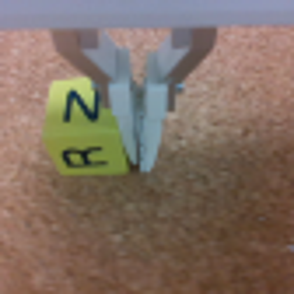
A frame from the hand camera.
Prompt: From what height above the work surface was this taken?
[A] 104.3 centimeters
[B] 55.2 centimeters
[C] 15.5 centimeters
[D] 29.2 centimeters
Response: [C] 15.5 centimeters

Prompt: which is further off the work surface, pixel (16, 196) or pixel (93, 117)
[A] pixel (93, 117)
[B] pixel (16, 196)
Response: [A] pixel (93, 117)

